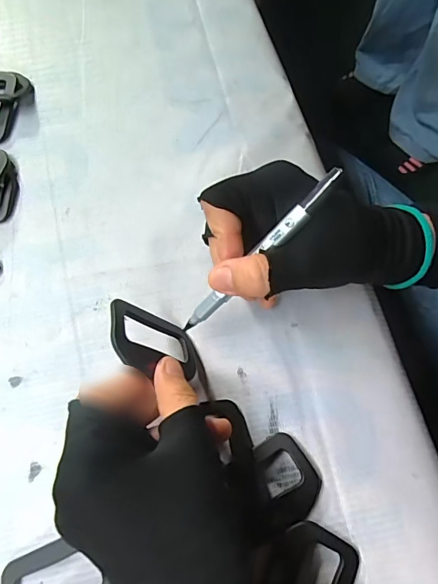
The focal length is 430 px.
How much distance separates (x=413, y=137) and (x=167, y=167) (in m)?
0.991

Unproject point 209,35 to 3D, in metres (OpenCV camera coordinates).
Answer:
(-0.009, -0.215, 0.350)

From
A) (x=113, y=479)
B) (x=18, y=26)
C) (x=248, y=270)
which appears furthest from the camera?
(x=18, y=26)

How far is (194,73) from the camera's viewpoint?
336 mm

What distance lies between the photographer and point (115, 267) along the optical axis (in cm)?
28.2

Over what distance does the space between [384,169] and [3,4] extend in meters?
1.001

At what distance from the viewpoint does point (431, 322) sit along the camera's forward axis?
0.435 metres

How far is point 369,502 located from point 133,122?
29.5 centimetres

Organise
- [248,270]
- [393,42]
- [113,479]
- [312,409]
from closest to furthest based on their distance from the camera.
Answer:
[113,479], [248,270], [312,409], [393,42]

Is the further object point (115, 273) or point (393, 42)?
point (393, 42)

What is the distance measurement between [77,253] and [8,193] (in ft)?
0.235

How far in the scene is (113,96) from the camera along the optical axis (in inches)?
13.06

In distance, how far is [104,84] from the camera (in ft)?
1.100

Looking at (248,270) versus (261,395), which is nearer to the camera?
(248,270)

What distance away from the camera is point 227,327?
27.3 cm

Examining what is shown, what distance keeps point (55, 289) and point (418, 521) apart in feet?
0.818

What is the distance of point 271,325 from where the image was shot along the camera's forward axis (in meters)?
0.275

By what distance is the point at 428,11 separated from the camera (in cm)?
96.9

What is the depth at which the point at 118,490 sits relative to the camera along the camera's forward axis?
17.3 centimetres

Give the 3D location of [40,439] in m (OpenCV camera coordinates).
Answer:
(-0.103, 0.084, 0.250)

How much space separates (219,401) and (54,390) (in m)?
0.098

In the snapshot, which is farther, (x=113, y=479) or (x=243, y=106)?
(x=243, y=106)

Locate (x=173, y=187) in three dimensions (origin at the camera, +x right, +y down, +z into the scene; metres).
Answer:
(-0.033, -0.076, 0.305)
